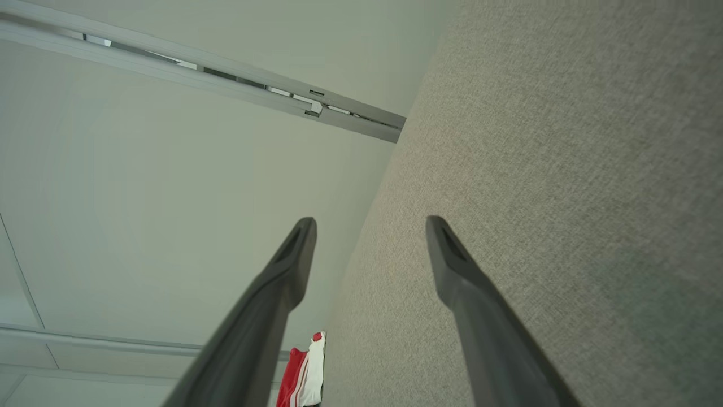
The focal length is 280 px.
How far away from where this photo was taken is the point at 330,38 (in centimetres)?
57.2

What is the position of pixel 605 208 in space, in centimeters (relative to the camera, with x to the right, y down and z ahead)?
(11.0, 0.3, 12.2)

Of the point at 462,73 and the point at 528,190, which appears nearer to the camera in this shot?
the point at 528,190

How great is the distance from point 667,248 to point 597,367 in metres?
0.06

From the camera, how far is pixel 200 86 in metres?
0.58

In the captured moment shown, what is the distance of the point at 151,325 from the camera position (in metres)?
0.87

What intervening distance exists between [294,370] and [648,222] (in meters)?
0.62

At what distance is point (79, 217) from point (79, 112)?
273 millimetres

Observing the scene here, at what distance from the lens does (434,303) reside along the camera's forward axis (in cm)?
22.3

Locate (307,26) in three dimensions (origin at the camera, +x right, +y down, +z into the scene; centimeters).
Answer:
(-10.9, -35.7, 55.6)

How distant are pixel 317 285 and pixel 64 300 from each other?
743mm

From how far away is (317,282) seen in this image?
0.89 metres

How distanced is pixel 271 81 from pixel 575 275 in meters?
0.63

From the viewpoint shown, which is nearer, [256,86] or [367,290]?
[367,290]

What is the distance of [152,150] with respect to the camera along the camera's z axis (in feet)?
2.04

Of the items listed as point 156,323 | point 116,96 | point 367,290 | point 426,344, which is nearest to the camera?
point 426,344

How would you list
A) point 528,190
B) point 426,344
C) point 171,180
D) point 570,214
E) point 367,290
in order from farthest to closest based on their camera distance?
1. point 171,180
2. point 367,290
3. point 426,344
4. point 528,190
5. point 570,214

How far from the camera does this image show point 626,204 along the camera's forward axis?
4.52 inches

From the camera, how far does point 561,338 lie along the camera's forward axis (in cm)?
12.9

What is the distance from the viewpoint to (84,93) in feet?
1.80

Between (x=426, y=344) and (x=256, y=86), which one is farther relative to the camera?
(x=256, y=86)

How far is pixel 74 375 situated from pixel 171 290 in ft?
1.56

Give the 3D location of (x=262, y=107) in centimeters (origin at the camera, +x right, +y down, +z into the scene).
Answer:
(-21.9, -21.1, 61.7)
